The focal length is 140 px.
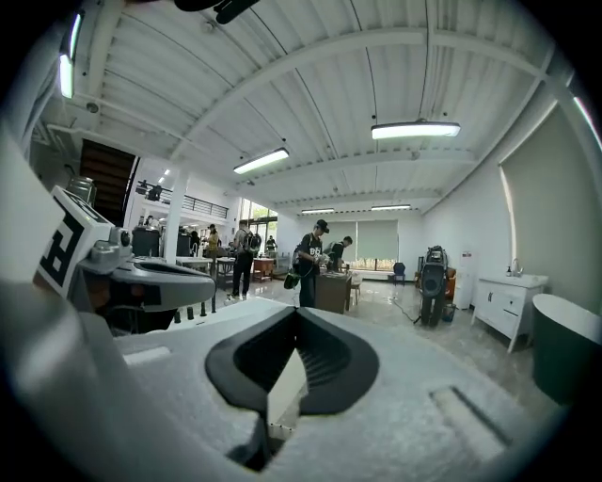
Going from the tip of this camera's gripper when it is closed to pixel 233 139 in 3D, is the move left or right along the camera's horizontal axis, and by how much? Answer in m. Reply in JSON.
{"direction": "left", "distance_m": 1.082}

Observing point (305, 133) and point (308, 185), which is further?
point (308, 185)

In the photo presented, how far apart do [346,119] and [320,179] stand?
180.0 cm

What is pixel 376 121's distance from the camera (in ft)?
4.861

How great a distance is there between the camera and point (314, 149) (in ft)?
7.429

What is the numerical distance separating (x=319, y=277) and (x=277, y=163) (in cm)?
235.6

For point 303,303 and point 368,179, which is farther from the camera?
point 368,179

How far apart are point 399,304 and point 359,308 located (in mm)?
979

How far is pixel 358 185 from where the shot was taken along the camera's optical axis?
346.2 centimetres

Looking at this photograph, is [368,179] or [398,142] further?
[368,179]

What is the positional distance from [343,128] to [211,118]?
1819 millimetres

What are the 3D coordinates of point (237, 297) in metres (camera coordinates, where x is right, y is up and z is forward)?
(-1.285, -1.257, 2.744)

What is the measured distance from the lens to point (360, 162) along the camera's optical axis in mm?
2233

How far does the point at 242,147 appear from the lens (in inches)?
87.13

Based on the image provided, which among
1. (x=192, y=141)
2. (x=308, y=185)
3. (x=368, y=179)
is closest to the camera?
(x=192, y=141)

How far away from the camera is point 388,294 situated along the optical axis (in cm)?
335.9

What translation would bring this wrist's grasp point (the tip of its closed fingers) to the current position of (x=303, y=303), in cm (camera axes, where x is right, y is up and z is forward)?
(7.9, -89.1, 184.7)

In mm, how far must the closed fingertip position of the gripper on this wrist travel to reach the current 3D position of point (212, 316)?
1193

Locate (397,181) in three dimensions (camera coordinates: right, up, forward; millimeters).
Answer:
(2411, 1396, 2918)

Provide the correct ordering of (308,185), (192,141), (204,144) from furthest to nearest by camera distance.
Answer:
(308,185) → (204,144) → (192,141)

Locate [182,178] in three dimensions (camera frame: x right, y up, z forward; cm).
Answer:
(-240.2, 124.2, 232.4)

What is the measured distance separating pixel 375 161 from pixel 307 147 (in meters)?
1.221

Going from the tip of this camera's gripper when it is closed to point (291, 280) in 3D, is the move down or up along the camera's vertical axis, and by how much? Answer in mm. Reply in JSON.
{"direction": "down", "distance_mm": 542}

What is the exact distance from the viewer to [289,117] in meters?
1.599

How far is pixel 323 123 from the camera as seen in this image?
5.496ft

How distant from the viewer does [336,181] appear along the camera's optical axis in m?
3.354

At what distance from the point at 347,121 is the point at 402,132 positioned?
747 mm
